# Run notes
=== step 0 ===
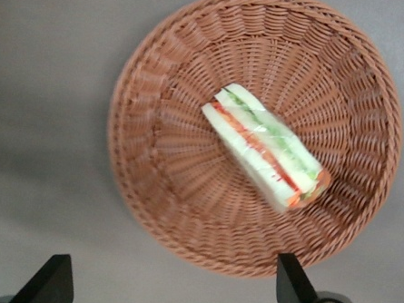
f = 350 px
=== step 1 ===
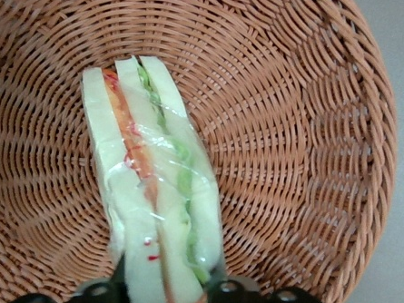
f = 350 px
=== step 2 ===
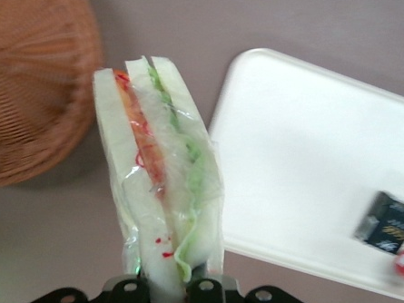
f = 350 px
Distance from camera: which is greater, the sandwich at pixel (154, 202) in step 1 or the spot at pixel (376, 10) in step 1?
Between the sandwich at pixel (154, 202) in step 1 and the spot at pixel (376, 10) in step 1, the object deeper in the scene is the spot at pixel (376, 10) in step 1.
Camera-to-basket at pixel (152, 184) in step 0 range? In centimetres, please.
The camera sees the basket at pixel (152, 184) in step 0 at a depth of 39.4 centimetres.
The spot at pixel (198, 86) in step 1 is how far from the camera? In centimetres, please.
In camera coordinates, the spot at pixel (198, 86) in step 1 has a depth of 22.7 centimetres.
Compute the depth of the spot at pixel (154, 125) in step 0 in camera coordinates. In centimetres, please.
The distance between the camera and the spot at pixel (154, 125) in step 0 comes out to 39.6 centimetres.
